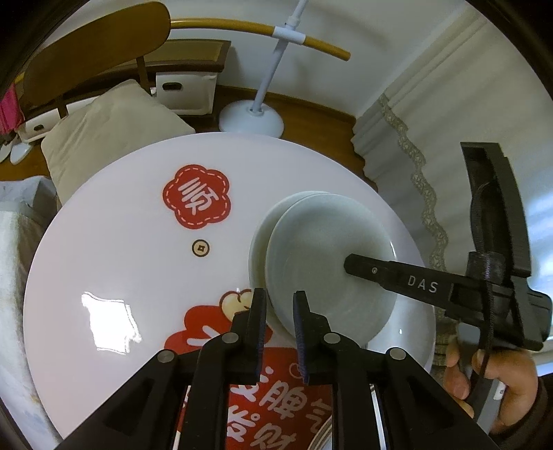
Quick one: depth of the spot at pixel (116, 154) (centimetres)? 41.8cm
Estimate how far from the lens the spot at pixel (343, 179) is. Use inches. 12.3in
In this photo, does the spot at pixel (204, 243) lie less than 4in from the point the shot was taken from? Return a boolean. false
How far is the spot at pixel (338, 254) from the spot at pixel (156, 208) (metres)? 0.200m
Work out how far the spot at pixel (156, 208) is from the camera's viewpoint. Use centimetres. 22.2cm
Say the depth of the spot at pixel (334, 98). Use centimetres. 121.6cm
